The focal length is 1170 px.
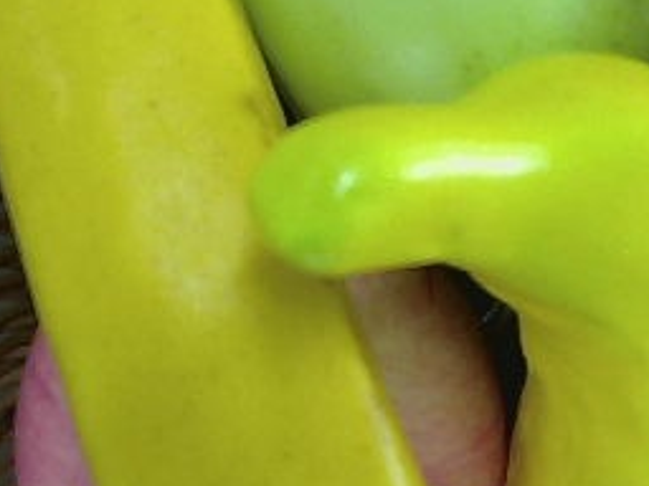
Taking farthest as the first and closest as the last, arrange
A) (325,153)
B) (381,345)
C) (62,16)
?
(381,345) > (62,16) > (325,153)

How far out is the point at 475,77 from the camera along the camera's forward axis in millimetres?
153

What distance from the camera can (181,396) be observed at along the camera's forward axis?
0.137 meters

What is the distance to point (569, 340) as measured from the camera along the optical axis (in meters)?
0.142

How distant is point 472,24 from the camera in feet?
0.498

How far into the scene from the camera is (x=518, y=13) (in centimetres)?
15.2

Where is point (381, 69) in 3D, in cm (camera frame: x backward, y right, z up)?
(-15.5, 0.8, 2.3)

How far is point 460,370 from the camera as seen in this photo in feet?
0.580

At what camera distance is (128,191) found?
139mm

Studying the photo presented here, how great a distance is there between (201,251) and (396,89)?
0.037m

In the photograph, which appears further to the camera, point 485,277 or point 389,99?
point 389,99

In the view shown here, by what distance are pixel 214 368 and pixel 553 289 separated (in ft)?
0.128

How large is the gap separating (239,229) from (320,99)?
30 millimetres

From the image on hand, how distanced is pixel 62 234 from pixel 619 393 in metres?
0.069

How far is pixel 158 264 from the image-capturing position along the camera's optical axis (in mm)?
137

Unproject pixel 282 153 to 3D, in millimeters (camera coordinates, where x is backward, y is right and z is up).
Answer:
(-124, -4, 10)

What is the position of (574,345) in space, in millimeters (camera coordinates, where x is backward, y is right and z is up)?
(-142, 29, -12)

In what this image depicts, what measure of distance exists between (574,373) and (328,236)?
0.042 meters

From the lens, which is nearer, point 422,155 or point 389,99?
point 422,155

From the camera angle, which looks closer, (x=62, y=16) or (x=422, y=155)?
(x=422, y=155)

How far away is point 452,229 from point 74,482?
8.4 cm

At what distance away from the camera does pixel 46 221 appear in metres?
0.145

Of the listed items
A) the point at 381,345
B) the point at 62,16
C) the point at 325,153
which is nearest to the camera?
the point at 325,153
